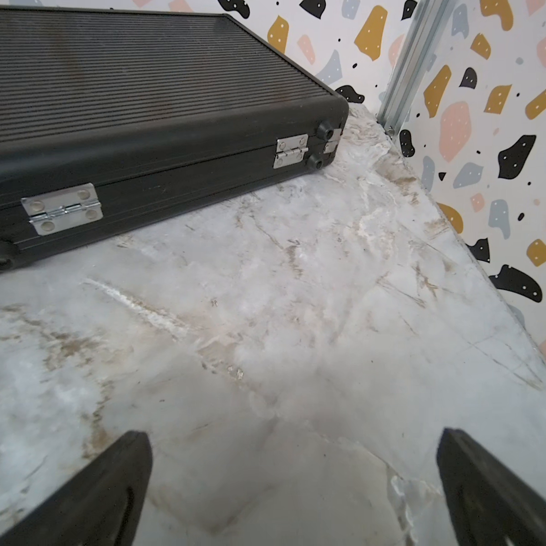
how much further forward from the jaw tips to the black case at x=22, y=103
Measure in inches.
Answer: Roughly 4.9 inches ahead of the tips.
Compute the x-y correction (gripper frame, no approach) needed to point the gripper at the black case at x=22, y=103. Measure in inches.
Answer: You'd move 6.0 inches to the left and 3.5 inches up.
